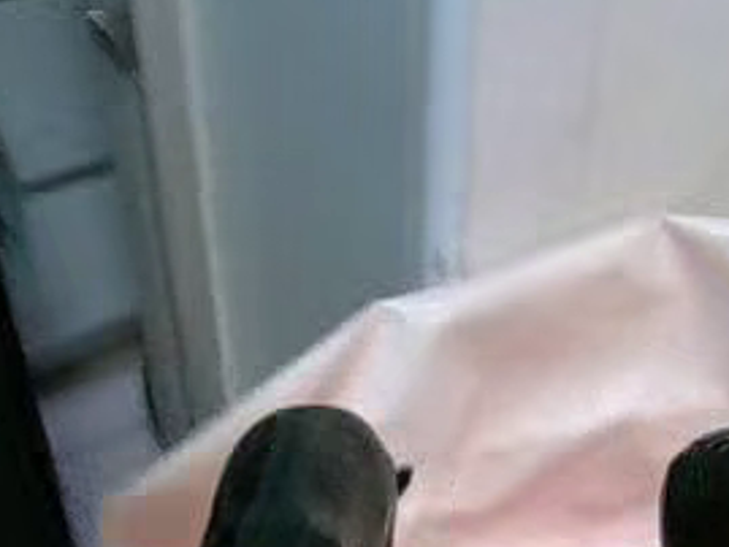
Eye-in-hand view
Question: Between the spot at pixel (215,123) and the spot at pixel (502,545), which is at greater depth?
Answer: the spot at pixel (215,123)

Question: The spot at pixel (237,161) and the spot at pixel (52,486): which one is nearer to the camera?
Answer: the spot at pixel (237,161)

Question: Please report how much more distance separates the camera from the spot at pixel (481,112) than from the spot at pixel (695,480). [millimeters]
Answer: 214 mm

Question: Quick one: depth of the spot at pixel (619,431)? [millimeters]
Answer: 340 mm

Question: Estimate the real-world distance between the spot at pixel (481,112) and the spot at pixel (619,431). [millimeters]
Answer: 110 mm

